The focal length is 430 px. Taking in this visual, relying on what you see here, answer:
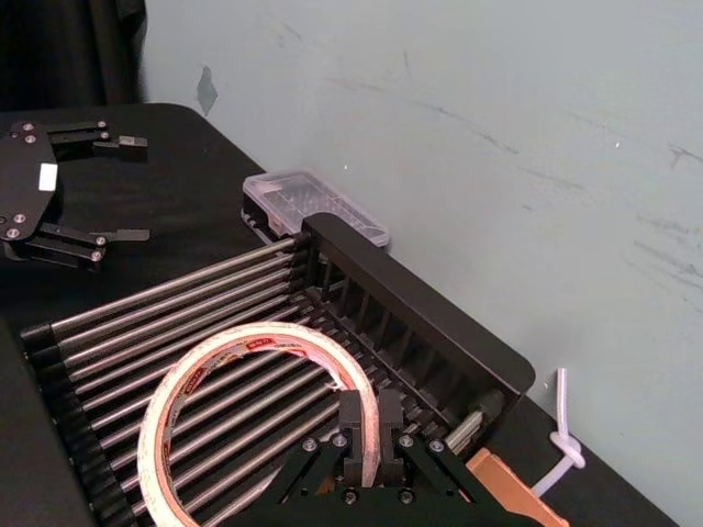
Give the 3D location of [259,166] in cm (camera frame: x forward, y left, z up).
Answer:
(63.4, 13.9, 15.2)

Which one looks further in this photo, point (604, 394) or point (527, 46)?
point (604, 394)

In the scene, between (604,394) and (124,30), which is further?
(124,30)

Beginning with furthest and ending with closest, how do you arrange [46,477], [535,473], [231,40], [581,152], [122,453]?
[231,40], [535,473], [581,152], [122,453], [46,477]

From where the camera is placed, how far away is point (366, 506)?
0.117 meters

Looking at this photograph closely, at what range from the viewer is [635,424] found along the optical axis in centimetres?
31.6

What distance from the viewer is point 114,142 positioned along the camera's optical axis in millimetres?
297

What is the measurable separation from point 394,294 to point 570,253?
13.5 cm

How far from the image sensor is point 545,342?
1.166 feet

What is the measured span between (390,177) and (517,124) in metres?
0.146

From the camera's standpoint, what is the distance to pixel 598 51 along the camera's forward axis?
0.270 meters

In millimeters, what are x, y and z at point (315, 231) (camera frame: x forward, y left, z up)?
(363, 32, 33)

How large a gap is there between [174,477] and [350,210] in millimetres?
298

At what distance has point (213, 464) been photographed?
27.0cm

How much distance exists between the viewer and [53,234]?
0.248 m

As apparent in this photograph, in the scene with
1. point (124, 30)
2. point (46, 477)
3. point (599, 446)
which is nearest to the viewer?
point (46, 477)

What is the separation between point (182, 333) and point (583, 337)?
307 mm

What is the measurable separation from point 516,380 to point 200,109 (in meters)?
0.690

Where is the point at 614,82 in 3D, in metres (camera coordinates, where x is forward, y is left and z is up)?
(0.268, -0.163, 0.117)

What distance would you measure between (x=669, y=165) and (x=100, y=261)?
1.136ft

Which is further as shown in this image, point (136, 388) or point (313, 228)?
point (313, 228)

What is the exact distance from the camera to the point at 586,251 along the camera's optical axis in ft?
1.015

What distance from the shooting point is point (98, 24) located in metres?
0.775
